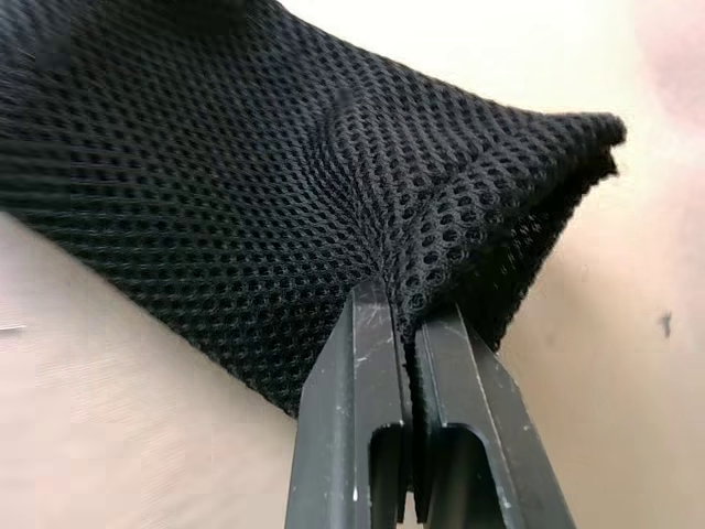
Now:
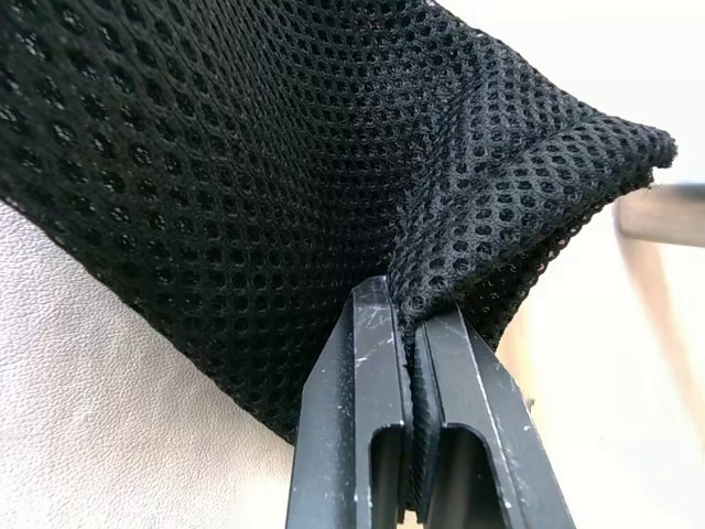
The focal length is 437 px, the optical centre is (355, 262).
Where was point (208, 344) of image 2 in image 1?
on the gripper
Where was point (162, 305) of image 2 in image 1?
on the gripper
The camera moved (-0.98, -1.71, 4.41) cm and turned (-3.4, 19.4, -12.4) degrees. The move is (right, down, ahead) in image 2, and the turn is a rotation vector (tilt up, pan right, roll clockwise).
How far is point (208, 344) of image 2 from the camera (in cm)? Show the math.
In image 1: it moves with the camera, so can't triangulate
Estimated depth ~ 7.8 cm
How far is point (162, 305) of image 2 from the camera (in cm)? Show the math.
In image 1: it moves with the camera, so can't triangulate
Estimated depth ~ 7.1 cm
